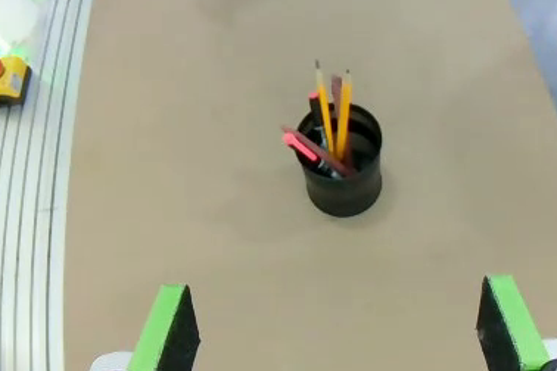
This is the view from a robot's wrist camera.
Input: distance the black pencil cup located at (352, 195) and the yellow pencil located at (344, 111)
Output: 8.3 cm
